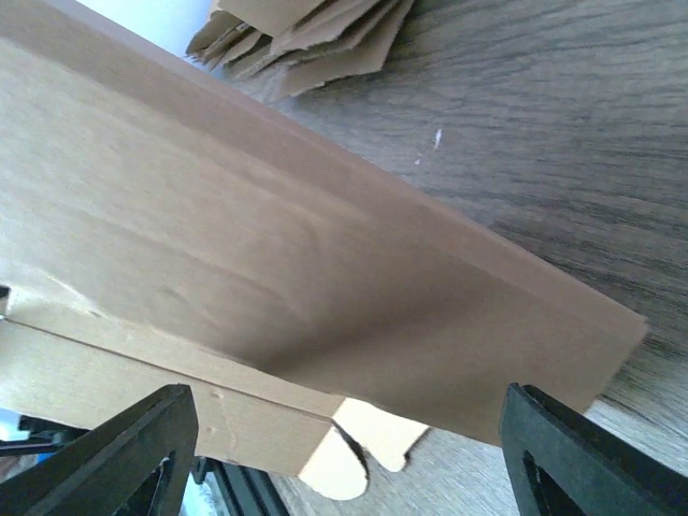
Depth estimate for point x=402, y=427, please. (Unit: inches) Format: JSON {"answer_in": 8.3}
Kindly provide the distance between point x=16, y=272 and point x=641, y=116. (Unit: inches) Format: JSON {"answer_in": 7.7}
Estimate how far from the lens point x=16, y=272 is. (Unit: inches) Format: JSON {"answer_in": 3.6}
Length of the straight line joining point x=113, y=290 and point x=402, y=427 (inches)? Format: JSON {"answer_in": 6.4}
